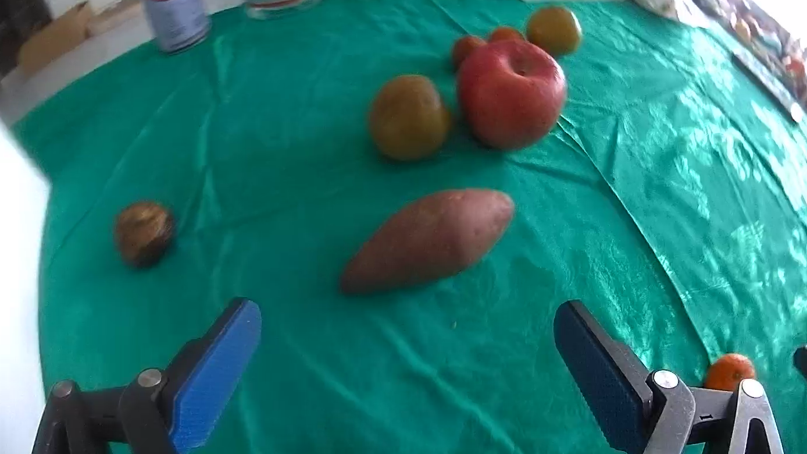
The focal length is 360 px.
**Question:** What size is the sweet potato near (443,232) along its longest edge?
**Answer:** about 3.1 inches

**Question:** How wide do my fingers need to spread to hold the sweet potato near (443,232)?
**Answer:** about 1.4 inches

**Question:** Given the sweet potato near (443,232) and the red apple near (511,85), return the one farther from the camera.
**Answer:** the red apple

